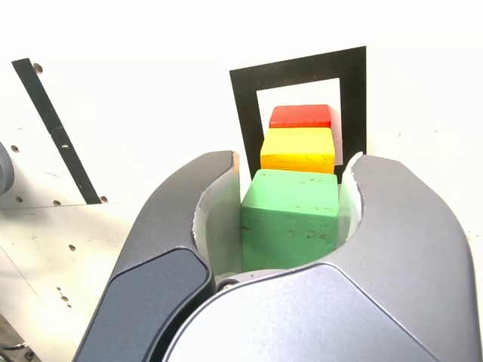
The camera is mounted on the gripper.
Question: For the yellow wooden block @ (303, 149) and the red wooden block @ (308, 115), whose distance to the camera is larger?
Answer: the red wooden block

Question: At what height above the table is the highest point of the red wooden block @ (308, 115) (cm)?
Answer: 4 cm

